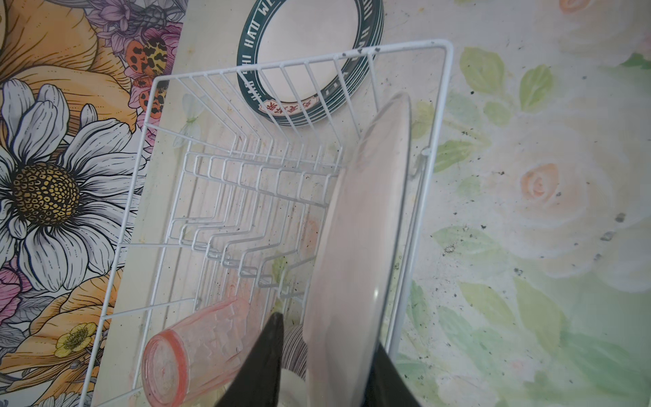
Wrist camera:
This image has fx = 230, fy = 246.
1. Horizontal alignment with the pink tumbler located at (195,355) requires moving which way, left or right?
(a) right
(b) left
(b) left
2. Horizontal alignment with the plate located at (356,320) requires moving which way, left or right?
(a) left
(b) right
(b) right
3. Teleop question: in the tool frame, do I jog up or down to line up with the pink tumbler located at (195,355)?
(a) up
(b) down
(b) down
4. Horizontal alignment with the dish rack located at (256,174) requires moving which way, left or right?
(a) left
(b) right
(a) left
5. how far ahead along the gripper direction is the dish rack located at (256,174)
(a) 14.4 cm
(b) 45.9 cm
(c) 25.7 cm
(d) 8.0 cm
(c) 25.7 cm
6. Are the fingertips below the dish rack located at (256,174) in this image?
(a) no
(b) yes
(b) yes
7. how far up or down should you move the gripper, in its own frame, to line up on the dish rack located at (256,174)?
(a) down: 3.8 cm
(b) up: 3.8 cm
(a) down: 3.8 cm
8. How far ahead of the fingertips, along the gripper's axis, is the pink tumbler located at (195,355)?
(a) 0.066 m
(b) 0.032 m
(a) 0.066 m
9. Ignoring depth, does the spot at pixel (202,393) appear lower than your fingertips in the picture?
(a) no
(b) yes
(b) yes
